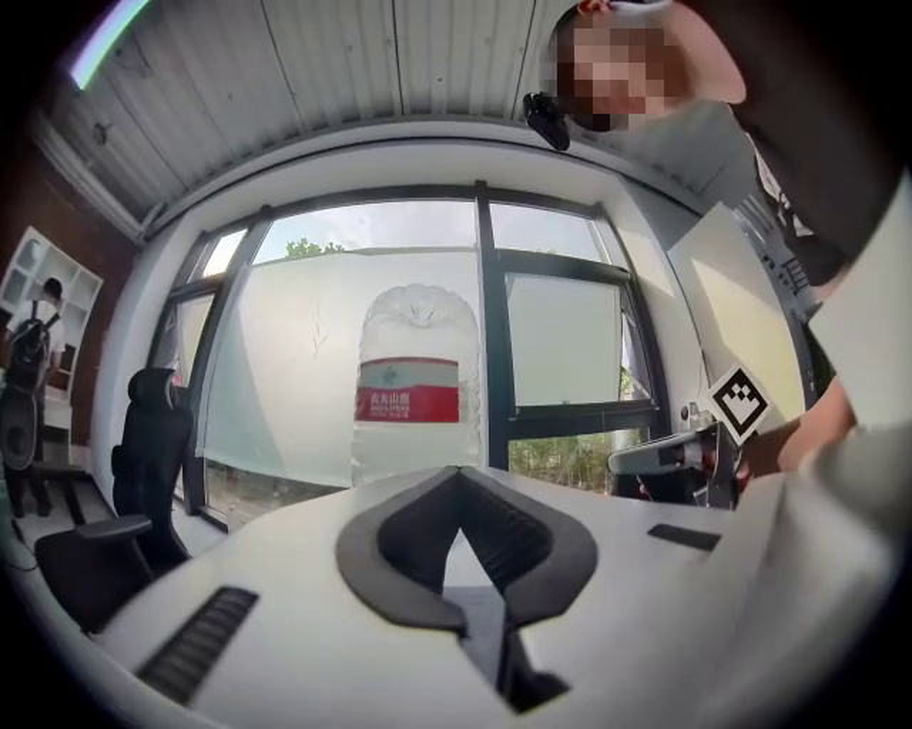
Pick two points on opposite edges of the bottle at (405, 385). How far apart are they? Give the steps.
Actual span ≈ 20.8 cm
Edge pixels: (356, 385), (478, 385)
Span in the image = 478 - 356 = 122 px
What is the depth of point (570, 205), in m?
1.255
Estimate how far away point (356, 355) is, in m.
0.942
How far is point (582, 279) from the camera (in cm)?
108.2
